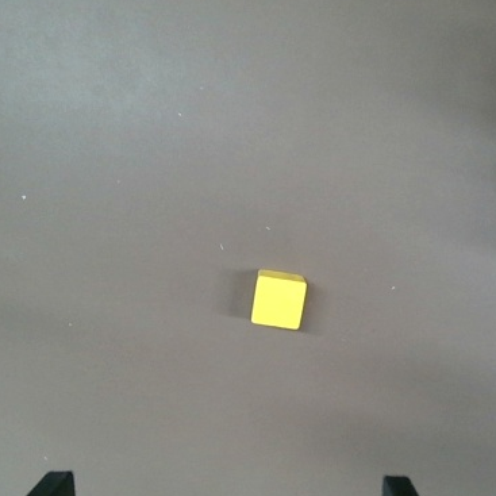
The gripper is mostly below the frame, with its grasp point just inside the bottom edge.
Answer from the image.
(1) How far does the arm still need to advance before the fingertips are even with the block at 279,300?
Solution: About 36.1cm.
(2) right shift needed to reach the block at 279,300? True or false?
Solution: True.
